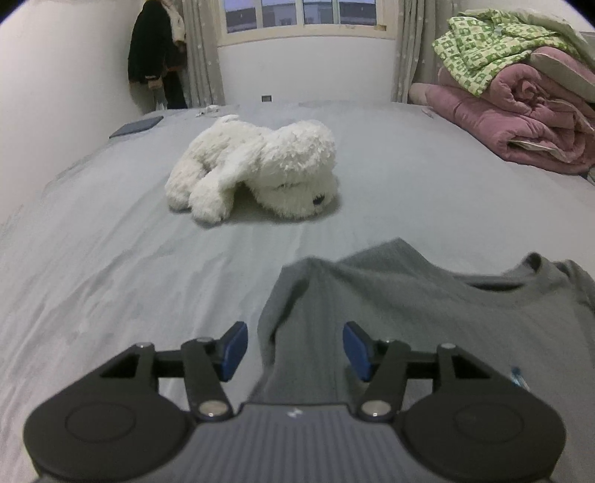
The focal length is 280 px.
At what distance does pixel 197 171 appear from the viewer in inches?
16.08

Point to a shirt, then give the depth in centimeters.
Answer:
(427,308), 22.3 centimeters

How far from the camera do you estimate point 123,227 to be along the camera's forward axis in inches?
14.97

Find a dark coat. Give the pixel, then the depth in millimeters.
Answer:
[148, 55], 1441 millimeters

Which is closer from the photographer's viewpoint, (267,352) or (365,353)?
(365,353)

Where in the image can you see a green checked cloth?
(483, 48)

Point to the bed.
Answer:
(130, 279)

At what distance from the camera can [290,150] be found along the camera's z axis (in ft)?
1.04

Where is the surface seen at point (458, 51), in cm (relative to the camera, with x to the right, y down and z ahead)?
(57.8, -74.3, 63.7)

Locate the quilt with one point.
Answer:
[521,115]

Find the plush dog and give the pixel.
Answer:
(257,171)

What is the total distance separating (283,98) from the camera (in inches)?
79.48

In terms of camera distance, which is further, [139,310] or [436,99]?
[436,99]

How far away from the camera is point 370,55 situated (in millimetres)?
1664

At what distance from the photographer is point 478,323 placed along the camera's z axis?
210mm

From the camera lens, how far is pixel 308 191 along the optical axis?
0.35 metres

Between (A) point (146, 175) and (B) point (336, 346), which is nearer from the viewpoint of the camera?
(B) point (336, 346)

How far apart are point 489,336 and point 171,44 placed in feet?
7.91

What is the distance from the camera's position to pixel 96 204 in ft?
1.52

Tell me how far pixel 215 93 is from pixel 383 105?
1541mm

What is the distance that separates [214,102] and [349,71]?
1.11 m

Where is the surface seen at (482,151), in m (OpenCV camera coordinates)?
(0.517, -0.304, 0.590)

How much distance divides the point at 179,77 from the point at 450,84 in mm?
2060
